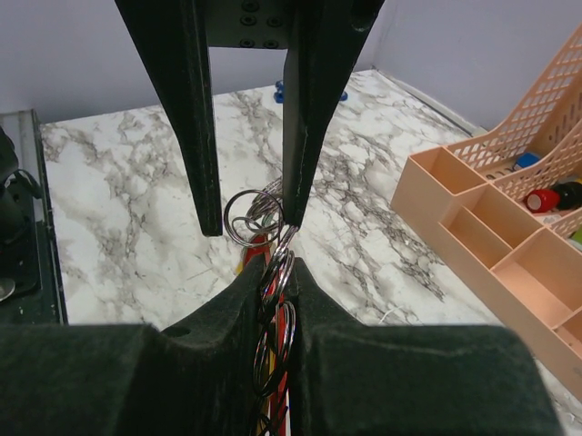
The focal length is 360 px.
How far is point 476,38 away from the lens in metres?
0.658

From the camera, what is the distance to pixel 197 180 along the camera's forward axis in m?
0.116

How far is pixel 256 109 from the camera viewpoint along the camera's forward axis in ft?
2.213

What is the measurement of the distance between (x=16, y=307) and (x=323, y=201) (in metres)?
0.378

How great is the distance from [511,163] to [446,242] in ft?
0.931

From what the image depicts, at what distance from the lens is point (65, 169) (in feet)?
1.685

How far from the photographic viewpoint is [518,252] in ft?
1.324

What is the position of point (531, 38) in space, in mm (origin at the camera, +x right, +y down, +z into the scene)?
(391, -297, 579)

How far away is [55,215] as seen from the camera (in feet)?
1.479

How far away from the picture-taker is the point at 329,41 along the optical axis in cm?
9.7

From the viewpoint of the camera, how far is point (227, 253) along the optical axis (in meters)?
0.434

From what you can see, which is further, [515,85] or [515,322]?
[515,85]

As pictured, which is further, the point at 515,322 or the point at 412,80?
the point at 412,80

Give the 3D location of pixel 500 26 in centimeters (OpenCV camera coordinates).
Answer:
(36.1, -33.5, 61.3)

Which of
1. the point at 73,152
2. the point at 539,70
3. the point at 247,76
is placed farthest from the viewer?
the point at 247,76

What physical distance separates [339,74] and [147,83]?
658mm

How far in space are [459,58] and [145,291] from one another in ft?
2.305
